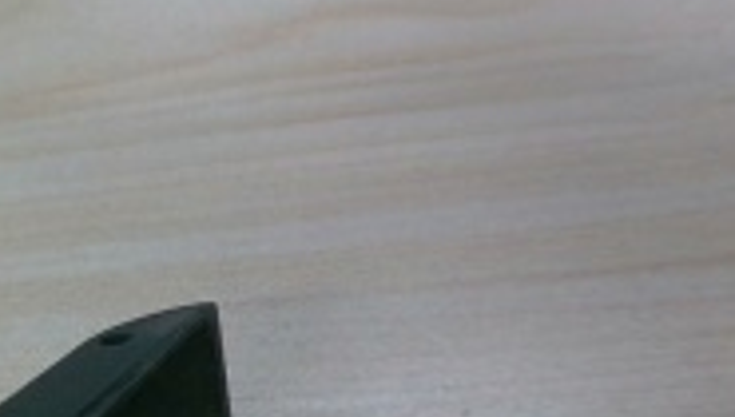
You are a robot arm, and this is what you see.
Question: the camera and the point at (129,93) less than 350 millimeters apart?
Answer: yes

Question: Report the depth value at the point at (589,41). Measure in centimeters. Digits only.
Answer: 13.8

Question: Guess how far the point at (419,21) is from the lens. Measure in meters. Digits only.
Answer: 0.145

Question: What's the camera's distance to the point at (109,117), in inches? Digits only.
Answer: 5.6

